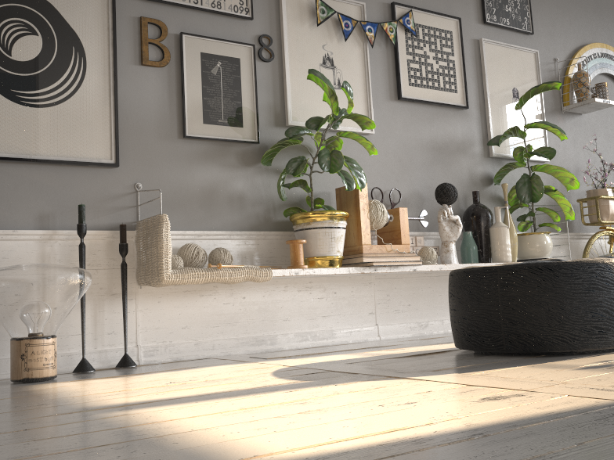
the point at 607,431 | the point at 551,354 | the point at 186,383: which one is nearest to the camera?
the point at 607,431

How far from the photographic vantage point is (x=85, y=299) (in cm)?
299

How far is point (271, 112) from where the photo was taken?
3626 millimetres

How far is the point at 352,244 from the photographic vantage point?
3.60 metres

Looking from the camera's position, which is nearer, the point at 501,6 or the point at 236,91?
the point at 236,91

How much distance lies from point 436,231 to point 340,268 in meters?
1.03

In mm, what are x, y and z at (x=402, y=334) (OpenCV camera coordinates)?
(534, 586, 3925)

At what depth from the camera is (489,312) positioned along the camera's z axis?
8.52 ft

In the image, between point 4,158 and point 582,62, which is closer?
point 4,158

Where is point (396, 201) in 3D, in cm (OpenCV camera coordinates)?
(52, -17, 404)

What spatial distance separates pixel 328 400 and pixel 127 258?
1.63 meters

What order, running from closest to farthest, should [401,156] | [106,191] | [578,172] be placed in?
[106,191] → [401,156] → [578,172]

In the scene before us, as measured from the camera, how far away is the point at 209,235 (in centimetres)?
333

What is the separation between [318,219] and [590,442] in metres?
2.26

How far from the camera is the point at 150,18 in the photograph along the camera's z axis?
3.28m

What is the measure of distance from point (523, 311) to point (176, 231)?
158 cm

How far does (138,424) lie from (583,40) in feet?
15.9

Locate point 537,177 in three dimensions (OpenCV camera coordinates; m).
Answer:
(1.42, -0.33, 4.29)

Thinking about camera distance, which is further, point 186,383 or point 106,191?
point 106,191

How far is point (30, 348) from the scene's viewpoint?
2533mm

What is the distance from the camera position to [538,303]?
2500 mm

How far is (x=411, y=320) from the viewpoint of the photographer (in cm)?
400

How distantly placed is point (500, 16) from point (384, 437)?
4072mm
